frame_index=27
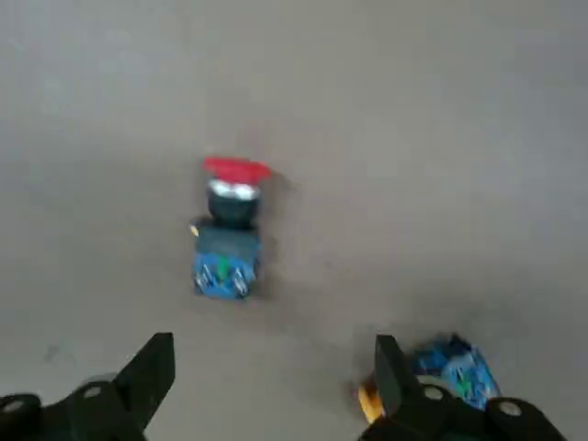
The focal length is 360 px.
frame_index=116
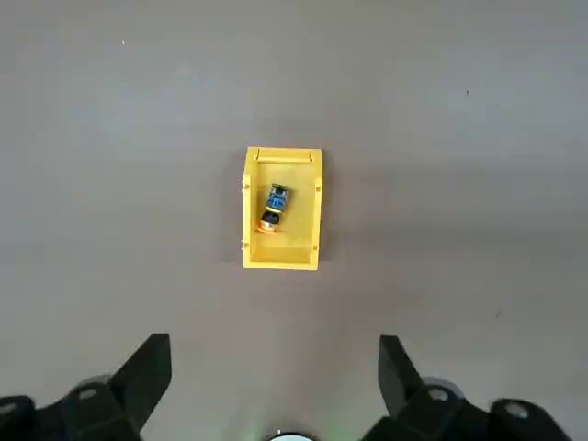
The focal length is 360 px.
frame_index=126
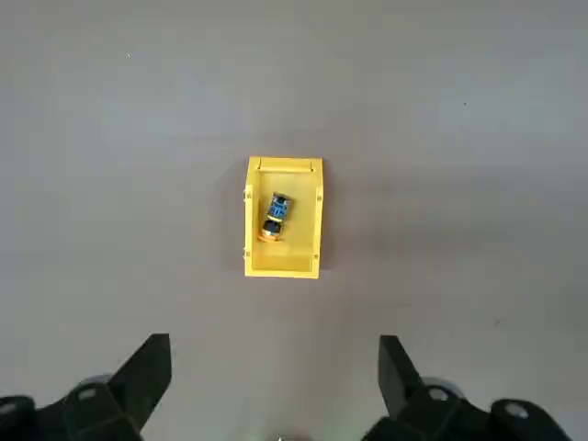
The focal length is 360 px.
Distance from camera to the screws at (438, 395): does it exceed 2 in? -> yes
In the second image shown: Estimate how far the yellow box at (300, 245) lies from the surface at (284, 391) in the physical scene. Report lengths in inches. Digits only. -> 11.7
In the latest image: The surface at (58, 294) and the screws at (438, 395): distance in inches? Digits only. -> 27.8
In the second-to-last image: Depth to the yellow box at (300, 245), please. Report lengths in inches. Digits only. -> 23.8
